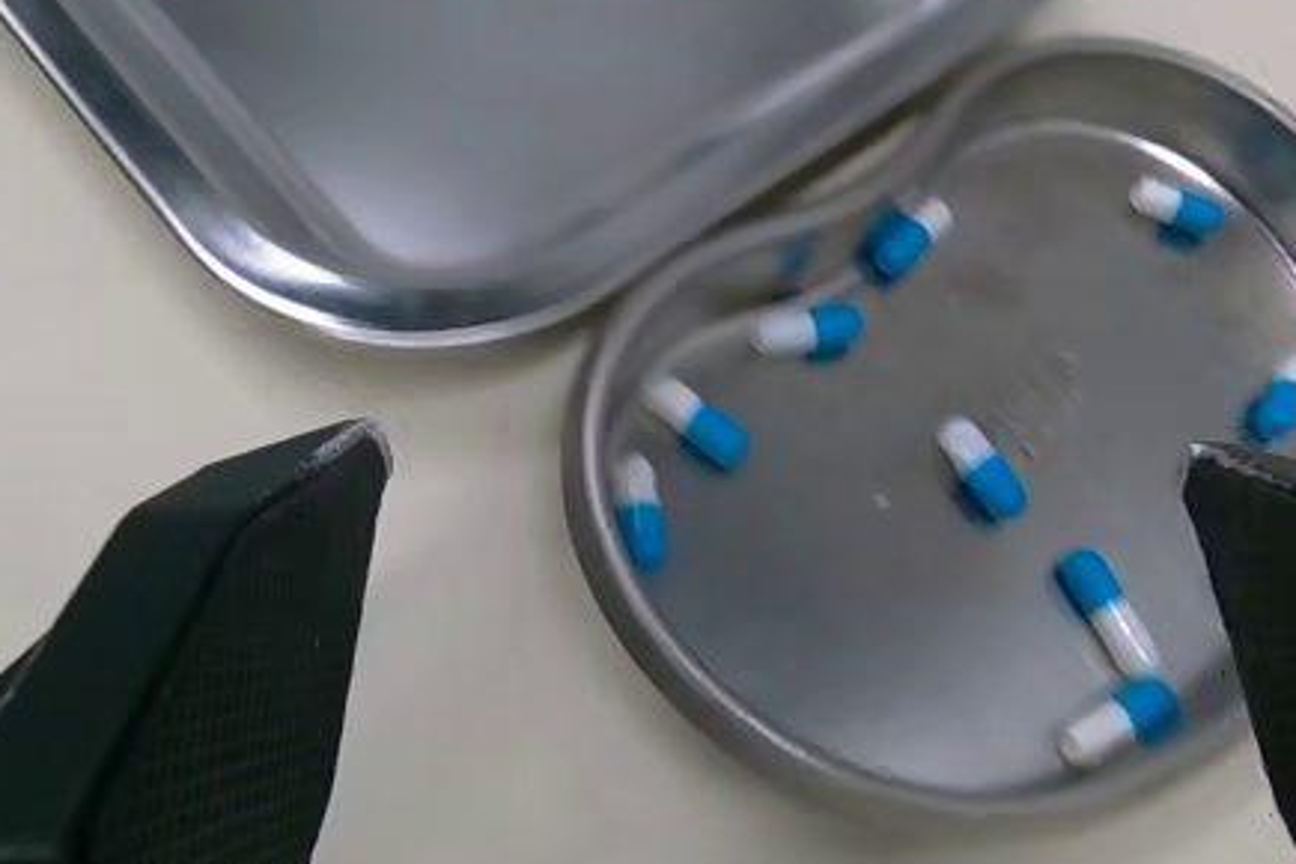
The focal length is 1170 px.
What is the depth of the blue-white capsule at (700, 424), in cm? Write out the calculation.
Physical span ~ 2.0 cm
Endpoints: (658, 382), (738, 462)
Span in pixels = sqrt((738 - 658)**2 + (462 - 382)**2) = 113 px
Depth = focal length * physical span / span in pixels = 1170 * 2.0 / 113 = 20.7 cm
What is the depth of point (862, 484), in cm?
21.1
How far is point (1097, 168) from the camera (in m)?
0.25
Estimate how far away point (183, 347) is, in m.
0.20
